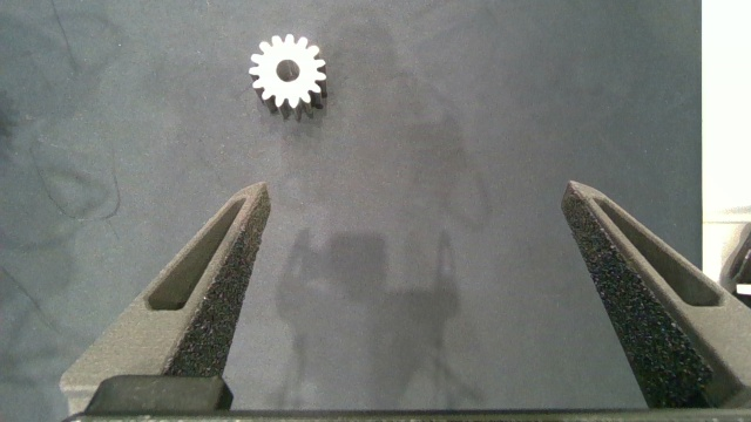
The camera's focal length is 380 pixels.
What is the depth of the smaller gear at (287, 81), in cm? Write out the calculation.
True size ~ 5.4 cm
Edge pixels: (287, 35), (287, 116)
Size in pixels = 116 - 35 = 81 px
Distance from the camera = focal length * true size / size in pixels = 380 * 5.4 / 81 = 25.3 cm
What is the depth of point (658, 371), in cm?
8.0
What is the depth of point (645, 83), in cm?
31.9
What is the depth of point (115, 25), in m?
0.271
